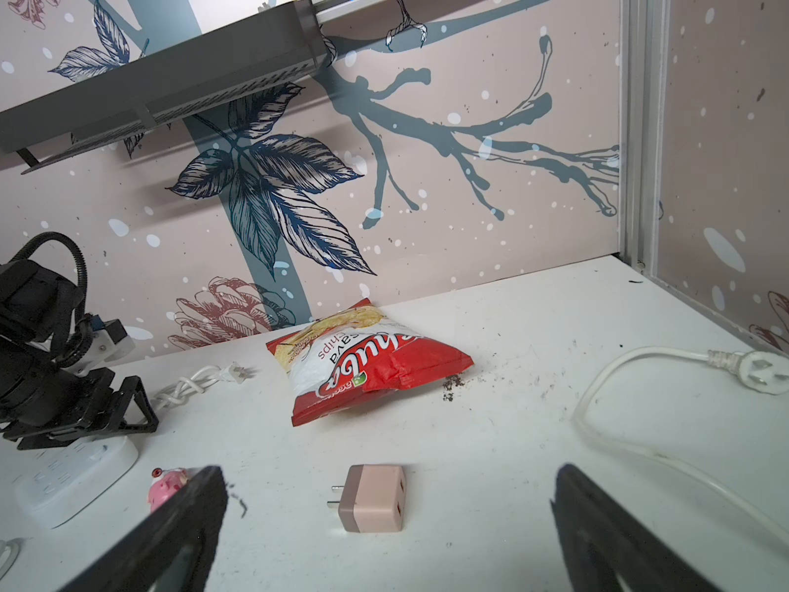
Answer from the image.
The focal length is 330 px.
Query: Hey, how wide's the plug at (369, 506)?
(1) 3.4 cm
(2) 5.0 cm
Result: (2) 5.0 cm
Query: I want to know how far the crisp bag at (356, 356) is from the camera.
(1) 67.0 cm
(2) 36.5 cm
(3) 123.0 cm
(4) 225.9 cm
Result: (2) 36.5 cm
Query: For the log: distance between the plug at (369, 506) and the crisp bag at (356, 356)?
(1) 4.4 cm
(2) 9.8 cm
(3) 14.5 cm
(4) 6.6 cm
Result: (3) 14.5 cm
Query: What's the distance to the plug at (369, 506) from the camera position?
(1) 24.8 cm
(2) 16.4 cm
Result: (1) 24.8 cm
